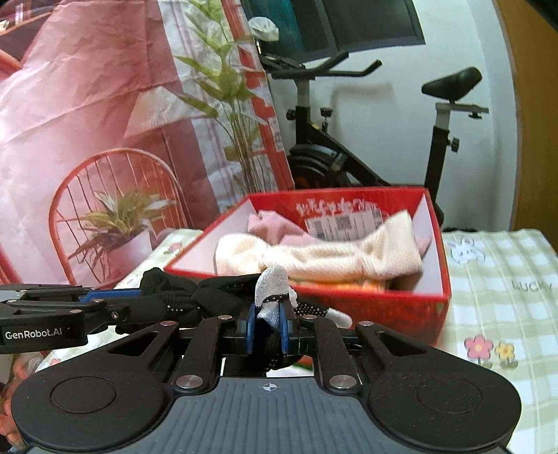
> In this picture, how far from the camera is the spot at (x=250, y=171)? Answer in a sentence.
I'd estimate 94.5 centimetres.
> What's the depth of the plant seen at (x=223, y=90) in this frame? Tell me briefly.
78.6 centimetres from the camera.
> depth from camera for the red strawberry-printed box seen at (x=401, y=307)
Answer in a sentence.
It's 17.7 centimetres away.
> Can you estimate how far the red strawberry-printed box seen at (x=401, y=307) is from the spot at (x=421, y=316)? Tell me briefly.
About 2.0 centimetres apart.
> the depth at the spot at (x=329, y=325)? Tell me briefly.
About 9.1 centimetres.
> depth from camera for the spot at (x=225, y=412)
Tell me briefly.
Looks like 4.5 centimetres.
